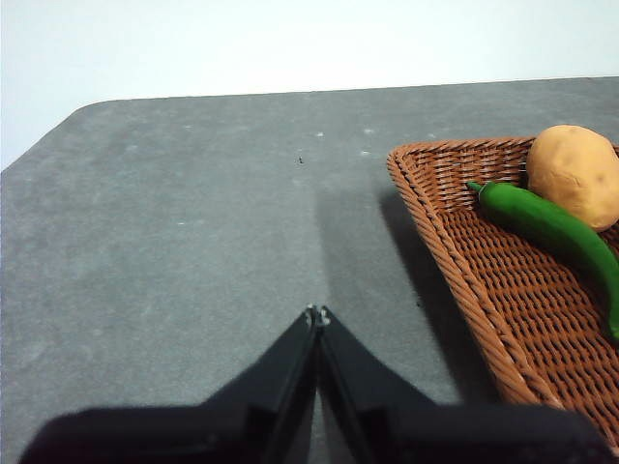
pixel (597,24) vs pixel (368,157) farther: Pixel (597,24)
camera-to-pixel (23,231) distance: 393 mm
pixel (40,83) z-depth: 695 mm
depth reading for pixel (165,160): 514 mm
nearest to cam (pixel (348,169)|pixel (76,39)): Pixel (348,169)
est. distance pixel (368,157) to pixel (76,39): 495 mm
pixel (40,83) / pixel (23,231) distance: 420 mm
